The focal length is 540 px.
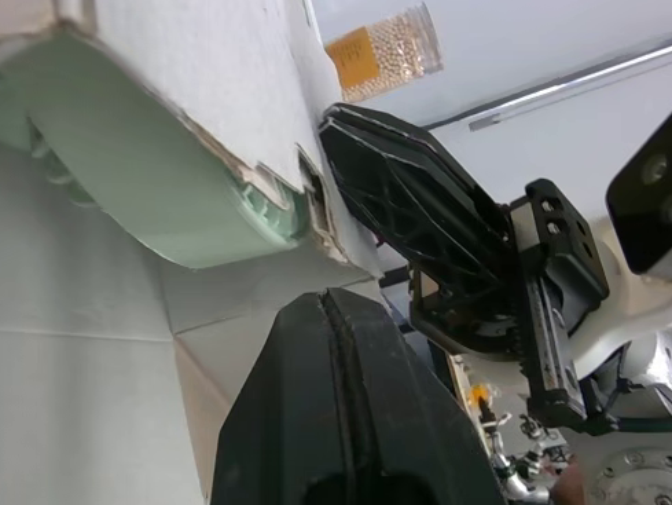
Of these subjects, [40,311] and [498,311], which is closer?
[40,311]

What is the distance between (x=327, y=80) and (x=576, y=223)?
3.69 inches

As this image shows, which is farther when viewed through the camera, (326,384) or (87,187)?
(87,187)

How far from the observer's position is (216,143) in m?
0.069

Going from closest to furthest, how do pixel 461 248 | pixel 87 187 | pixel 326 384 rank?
pixel 326 384
pixel 87 187
pixel 461 248

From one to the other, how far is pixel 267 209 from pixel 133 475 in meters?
0.095

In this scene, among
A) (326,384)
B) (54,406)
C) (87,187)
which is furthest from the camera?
(54,406)

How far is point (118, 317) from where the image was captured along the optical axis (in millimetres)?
170

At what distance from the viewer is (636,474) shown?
22.3 centimetres

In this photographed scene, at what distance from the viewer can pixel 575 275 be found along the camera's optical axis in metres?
0.169

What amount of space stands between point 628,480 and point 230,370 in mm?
168

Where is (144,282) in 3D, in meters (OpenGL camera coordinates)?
(-0.068, -0.011, -0.190)

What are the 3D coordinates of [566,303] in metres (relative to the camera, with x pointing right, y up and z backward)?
(0.071, -0.016, -0.173)

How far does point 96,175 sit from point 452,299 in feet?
0.403

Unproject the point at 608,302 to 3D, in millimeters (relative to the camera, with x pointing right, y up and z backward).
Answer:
(85, -16, -176)

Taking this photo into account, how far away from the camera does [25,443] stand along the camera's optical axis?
0.119 m

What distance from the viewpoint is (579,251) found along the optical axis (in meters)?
0.171

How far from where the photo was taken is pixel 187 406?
191 mm

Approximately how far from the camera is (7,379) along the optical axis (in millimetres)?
120

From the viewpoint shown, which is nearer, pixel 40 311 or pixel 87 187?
pixel 87 187

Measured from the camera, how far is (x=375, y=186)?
0.155 m

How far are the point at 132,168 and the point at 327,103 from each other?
0.311 ft
